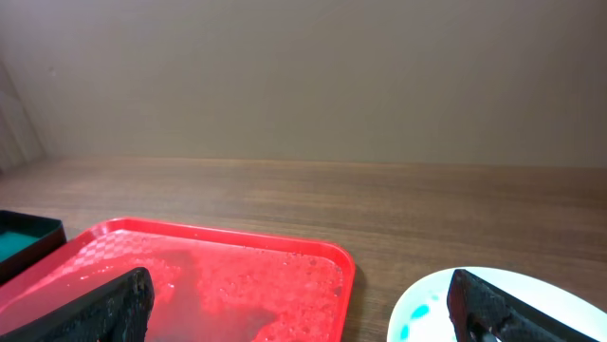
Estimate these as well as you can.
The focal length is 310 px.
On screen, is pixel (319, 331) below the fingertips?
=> Yes.
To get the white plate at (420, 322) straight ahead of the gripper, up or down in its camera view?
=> Down.
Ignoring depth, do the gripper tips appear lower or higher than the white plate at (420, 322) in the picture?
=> Higher.
